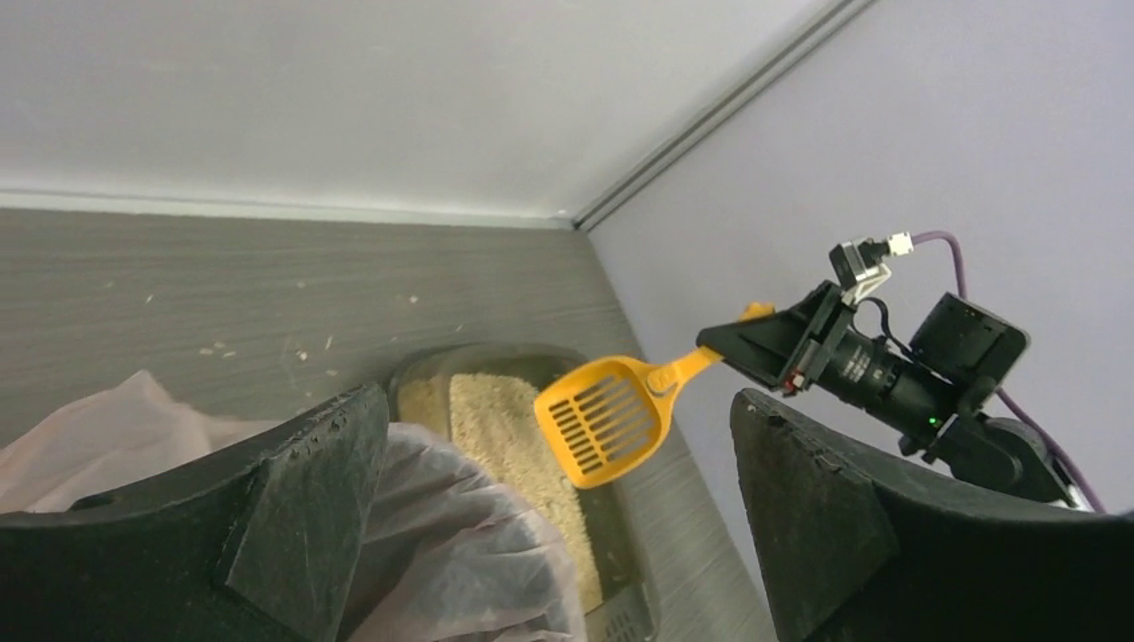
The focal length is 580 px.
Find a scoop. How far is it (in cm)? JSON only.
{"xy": [603, 408], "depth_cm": 53.0}
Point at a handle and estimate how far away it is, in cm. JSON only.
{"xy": [671, 375], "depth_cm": 51.4}
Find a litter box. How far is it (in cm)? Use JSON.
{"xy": [623, 618], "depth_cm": 56.8}
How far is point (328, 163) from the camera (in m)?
0.60
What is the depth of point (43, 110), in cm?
41.6
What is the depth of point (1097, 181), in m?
0.61
